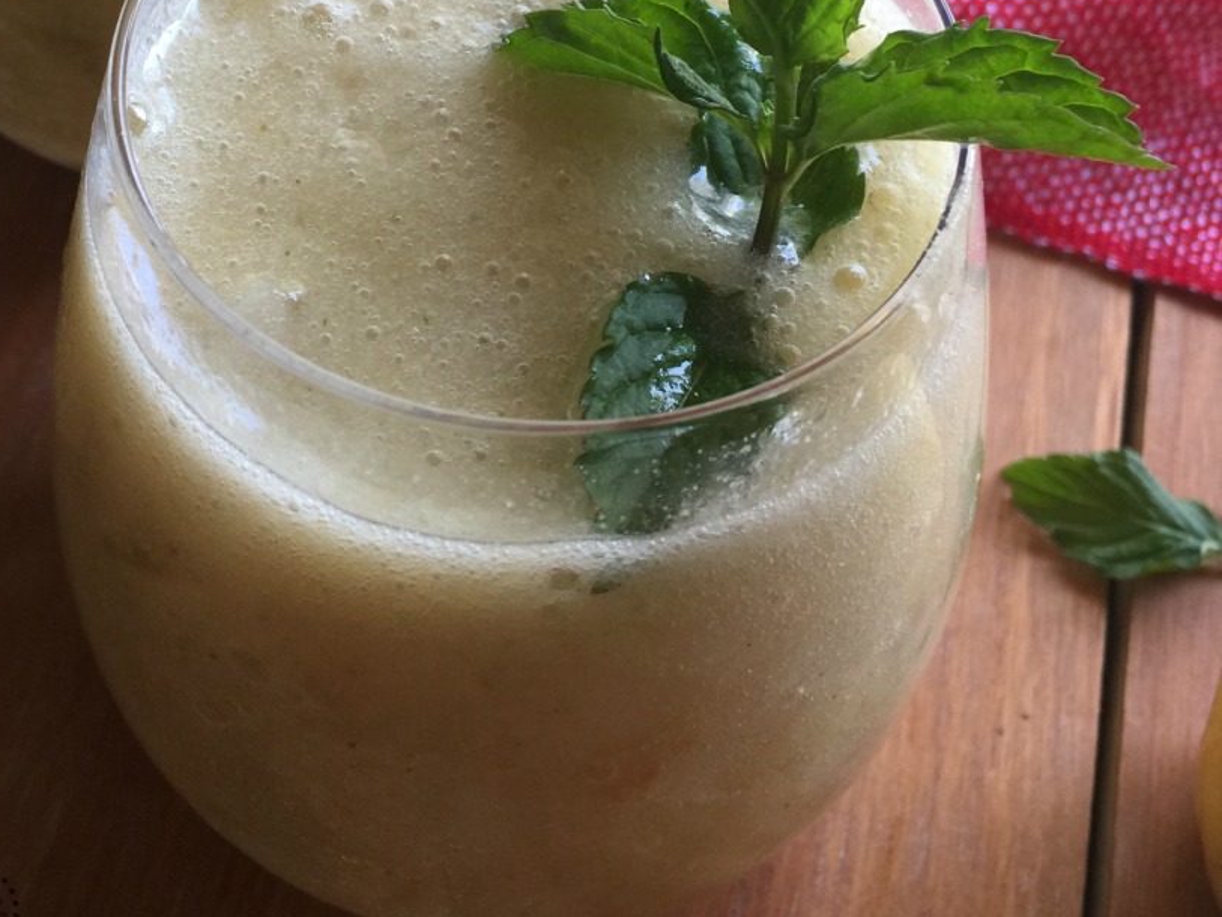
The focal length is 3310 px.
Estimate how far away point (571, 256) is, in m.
0.301
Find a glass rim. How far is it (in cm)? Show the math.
Location: (403, 402)
Edge pixels: (114, 47), (950, 221)
Size in the image = √((950 − 114)² + (221 − 47)²) = 854 px
Physical size ≈ 7.6 cm
Depth = focal length × physical size ÷ size in the image = 3310 × 7.6 ÷ 854 = 29.5 cm
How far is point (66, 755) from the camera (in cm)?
36.0
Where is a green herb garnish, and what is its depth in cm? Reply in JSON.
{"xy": [783, 115], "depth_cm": 29.4}
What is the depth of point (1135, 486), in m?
0.387
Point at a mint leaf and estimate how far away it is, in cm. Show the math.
Location: (974, 99)
Edge pixels: (813, 87), (1131, 111)
Size in the image = √((1131 − 813)² + (111 − 87)²) = 319 px
Physical size ≈ 2.8 cm
Depth = focal length × physical size ÷ size in the image = 3310 × 2.8 ÷ 319 = 29.1 cm
